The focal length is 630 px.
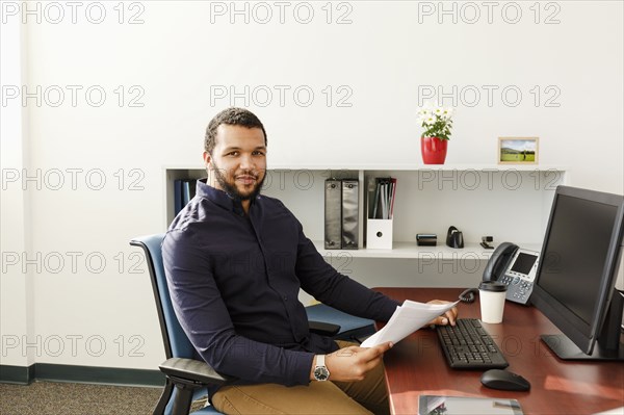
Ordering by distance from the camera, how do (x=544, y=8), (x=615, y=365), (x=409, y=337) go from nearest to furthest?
(x=615, y=365) → (x=409, y=337) → (x=544, y=8)

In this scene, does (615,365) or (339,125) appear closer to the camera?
(615,365)

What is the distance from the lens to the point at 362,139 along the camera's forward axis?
3.08 m

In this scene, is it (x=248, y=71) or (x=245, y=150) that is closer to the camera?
(x=245, y=150)

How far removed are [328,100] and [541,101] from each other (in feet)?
3.30

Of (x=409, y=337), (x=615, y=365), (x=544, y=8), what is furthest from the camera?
(x=544, y=8)

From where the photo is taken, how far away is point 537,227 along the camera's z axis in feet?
9.88

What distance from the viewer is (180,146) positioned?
3.22m

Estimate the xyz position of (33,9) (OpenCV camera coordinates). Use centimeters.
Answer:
(-144, -102, 326)

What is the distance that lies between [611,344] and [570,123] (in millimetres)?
1563

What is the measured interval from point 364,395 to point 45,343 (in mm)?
2145

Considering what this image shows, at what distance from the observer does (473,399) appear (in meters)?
1.37

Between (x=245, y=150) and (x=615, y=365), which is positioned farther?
(x=245, y=150)

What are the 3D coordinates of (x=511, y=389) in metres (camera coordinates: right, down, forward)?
(0.45, 0.41, 1.42)

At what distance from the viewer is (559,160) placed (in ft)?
9.74

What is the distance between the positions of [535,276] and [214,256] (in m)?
1.07

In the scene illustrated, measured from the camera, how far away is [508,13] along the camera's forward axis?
116 inches

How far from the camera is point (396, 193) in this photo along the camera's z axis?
3.08 meters

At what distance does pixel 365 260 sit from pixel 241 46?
123cm

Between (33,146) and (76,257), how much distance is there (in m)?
0.63

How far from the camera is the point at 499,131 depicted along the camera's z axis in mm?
2994

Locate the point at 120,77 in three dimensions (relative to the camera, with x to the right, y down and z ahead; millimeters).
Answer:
(-987, -669, 3240)

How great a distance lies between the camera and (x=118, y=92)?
10.7ft
